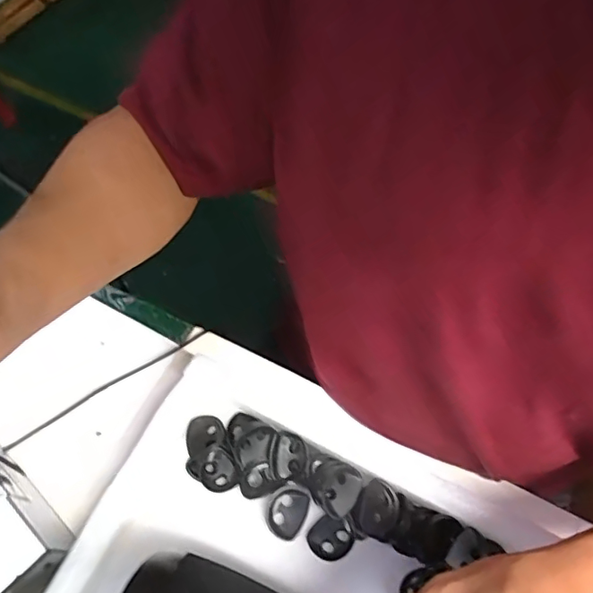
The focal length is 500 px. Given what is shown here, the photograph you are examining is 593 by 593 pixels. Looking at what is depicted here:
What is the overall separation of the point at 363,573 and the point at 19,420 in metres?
0.298

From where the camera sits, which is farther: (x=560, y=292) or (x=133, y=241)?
(x=133, y=241)

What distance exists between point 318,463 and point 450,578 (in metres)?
0.140

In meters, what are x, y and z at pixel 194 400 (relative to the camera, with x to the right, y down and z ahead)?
(-0.081, 0.083, 0.400)

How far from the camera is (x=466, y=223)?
235 mm

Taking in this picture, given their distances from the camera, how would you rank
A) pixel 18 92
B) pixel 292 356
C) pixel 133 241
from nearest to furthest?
pixel 133 241
pixel 292 356
pixel 18 92

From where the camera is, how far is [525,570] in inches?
9.64

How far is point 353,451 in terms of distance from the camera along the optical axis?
0.423 m

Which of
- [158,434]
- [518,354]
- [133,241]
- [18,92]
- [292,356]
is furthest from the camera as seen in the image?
[18,92]

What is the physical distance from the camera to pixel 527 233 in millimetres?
225

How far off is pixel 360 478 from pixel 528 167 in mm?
251

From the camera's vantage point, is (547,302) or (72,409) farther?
(72,409)

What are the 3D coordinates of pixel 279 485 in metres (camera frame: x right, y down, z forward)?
(-0.013, 0.141, 0.376)

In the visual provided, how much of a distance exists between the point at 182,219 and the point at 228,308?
8.71 inches

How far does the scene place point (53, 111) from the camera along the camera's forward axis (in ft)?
5.258

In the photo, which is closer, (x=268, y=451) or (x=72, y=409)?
(x=268, y=451)

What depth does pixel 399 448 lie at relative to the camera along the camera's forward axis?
0.422 metres

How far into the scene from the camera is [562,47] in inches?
7.16

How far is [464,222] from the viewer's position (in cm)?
23.5

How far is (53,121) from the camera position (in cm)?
160.5

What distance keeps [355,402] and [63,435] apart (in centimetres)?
24.2

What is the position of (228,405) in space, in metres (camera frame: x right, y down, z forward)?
(-0.055, 0.089, 0.411)

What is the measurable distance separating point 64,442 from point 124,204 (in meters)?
0.214
